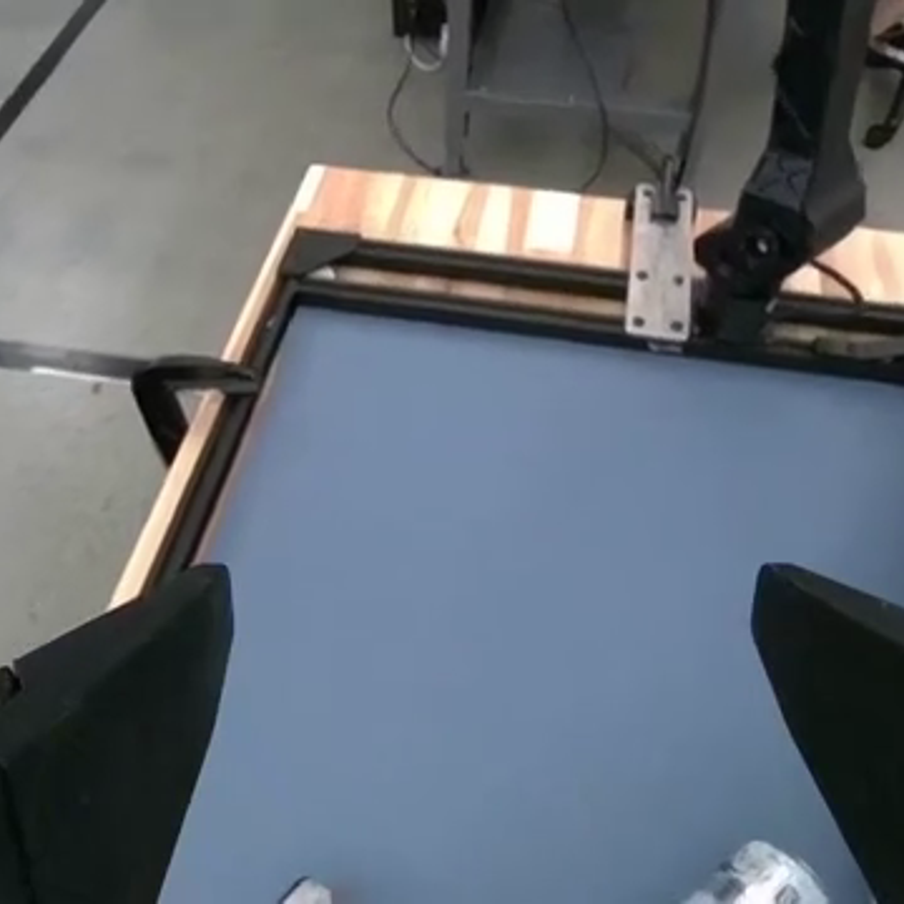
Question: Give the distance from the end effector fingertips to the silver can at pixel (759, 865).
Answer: 391mm from the fingertips.

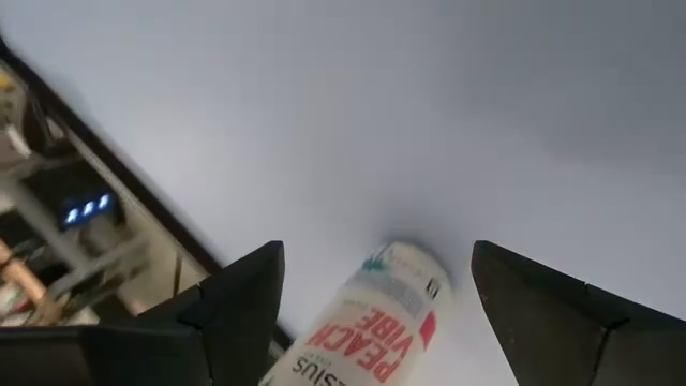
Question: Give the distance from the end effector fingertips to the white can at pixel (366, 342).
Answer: 70mm from the fingertips.

